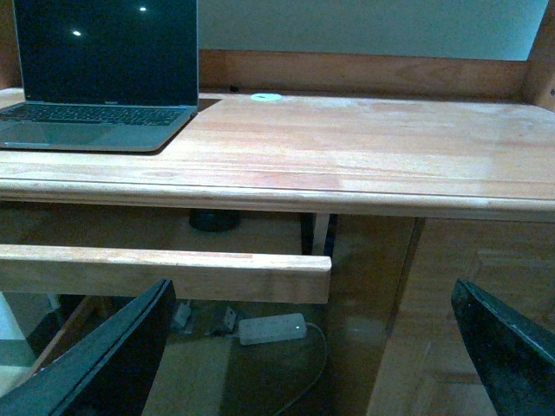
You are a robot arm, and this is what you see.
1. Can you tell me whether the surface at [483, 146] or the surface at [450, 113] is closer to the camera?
the surface at [483, 146]
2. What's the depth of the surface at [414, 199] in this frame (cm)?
31.8 cm
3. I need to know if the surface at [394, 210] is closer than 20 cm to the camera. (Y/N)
N
